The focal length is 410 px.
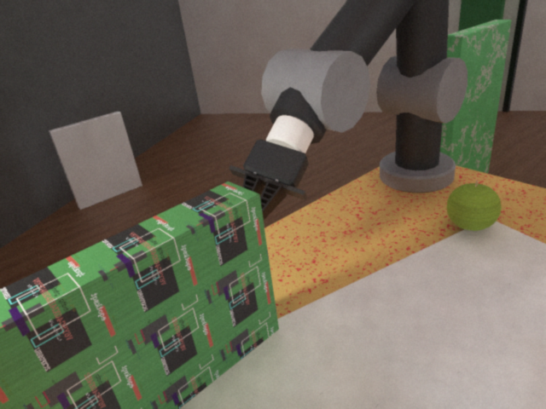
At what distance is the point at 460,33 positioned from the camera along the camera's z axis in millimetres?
1648

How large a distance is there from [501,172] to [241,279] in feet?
7.993

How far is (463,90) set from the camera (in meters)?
0.749

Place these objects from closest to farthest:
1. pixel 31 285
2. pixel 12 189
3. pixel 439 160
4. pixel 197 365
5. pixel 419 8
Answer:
1. pixel 31 285
2. pixel 197 365
3. pixel 419 8
4. pixel 439 160
5. pixel 12 189

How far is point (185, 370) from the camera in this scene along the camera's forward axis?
430 millimetres

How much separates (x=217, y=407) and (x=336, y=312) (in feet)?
0.620

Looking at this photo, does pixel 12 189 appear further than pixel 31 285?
Yes

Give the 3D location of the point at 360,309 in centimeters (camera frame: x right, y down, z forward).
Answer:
(11.4, 13.7, 53.8)

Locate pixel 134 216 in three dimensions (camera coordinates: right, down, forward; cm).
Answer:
(-82.9, 6.9, 248.0)

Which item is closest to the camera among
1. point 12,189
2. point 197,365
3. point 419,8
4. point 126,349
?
point 126,349

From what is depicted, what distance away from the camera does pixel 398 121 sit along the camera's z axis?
78.4cm

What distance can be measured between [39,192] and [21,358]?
8.382 feet

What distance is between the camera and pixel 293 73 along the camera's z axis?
1.901 ft

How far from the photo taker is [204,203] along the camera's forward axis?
425 mm

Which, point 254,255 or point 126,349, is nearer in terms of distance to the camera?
point 126,349

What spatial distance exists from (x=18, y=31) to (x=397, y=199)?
248.0 cm

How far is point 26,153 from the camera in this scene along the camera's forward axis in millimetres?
2436

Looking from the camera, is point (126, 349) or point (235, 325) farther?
point (235, 325)

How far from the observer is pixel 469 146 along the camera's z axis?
1.940 m

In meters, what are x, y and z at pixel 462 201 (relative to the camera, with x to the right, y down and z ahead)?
(0.289, -0.005, 0.632)

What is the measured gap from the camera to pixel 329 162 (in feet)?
9.333

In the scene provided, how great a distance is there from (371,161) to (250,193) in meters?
2.462

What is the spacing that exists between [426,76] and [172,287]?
21.91 inches
